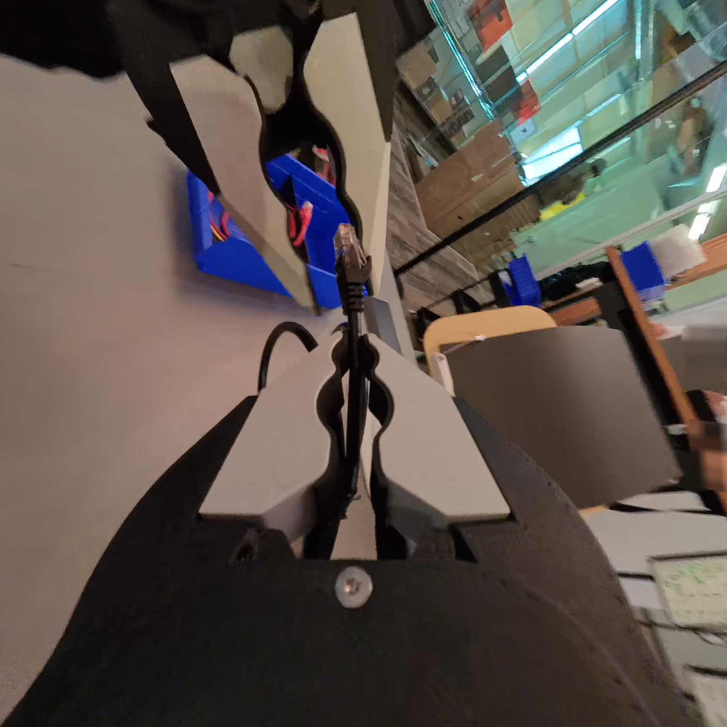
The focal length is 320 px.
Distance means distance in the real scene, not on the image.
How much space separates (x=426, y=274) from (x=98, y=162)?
113.22 inches

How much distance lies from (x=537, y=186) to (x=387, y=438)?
2044 millimetres

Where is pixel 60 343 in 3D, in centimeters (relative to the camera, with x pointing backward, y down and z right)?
(-30.0, -1.9, -29.0)

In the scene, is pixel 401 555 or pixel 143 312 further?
pixel 401 555

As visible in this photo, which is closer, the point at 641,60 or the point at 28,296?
the point at 28,296

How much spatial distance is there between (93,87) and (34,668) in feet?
2.04

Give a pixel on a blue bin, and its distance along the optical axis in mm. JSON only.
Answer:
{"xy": [240, 257], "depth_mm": 418}

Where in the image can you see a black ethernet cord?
(353, 397)

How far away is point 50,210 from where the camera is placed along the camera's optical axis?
33.0 centimetres

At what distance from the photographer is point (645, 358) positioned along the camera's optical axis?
1.42 metres

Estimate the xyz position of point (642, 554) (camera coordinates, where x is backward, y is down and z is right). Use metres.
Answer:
(-3.529, 2.094, 3.034)

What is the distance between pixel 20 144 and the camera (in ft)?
1.08

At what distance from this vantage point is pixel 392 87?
0.416 ft

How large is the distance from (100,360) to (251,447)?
1.120ft

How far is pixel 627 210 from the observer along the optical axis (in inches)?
162.35

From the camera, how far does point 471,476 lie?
0.07 meters

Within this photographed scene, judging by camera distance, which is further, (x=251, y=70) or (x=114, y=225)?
(x=114, y=225)

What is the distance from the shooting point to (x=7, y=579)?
0.23m

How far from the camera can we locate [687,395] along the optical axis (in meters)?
1.32
